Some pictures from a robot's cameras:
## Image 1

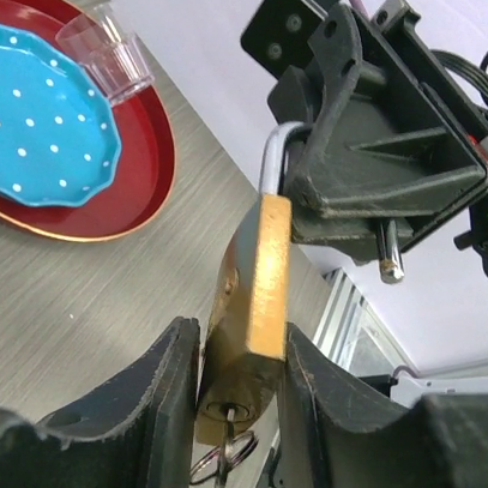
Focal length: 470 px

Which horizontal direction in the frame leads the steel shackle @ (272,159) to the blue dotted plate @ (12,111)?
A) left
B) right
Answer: A
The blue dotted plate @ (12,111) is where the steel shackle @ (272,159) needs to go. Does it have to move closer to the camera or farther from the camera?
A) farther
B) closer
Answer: A
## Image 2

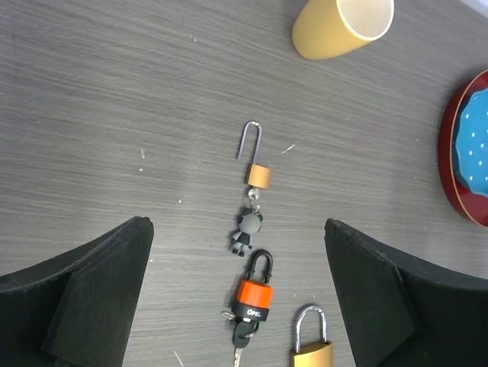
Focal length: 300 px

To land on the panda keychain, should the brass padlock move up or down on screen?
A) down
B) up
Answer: B
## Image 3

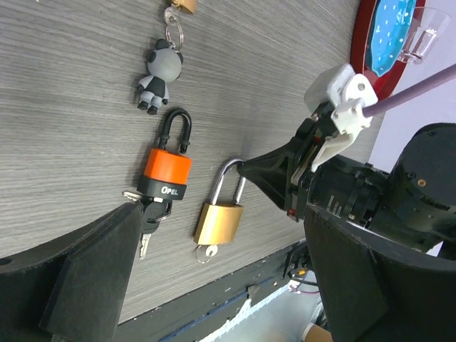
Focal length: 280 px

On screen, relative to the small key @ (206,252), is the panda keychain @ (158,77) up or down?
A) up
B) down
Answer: A
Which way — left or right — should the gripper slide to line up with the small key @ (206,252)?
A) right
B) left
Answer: B
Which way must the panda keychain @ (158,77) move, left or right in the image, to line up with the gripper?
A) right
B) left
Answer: A
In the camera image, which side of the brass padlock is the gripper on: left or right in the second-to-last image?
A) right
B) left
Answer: B
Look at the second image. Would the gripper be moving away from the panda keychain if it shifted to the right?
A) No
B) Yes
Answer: A
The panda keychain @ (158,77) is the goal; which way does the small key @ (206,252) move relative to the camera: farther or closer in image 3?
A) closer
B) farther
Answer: A
